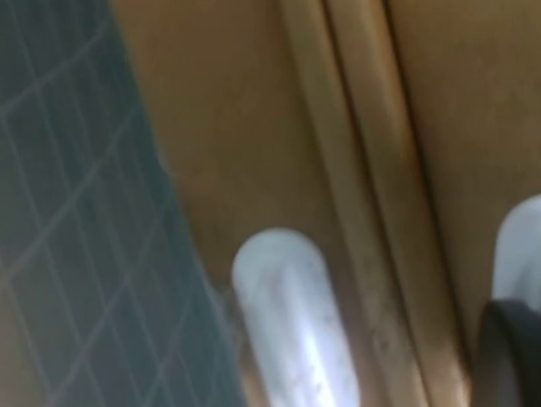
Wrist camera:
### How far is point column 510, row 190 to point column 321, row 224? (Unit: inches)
1.1

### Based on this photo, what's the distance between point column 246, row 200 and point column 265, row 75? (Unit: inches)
0.8

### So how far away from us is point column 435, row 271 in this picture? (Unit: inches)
5.0

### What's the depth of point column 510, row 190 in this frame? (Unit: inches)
4.7

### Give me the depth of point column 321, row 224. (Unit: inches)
5.0

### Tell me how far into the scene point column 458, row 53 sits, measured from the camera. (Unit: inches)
4.5

